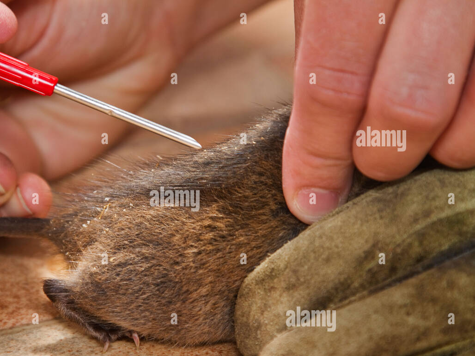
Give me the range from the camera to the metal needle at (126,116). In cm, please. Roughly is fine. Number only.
20
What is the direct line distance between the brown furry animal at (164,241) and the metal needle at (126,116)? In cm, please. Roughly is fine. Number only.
3
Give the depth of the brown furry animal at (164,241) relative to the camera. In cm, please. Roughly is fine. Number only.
21
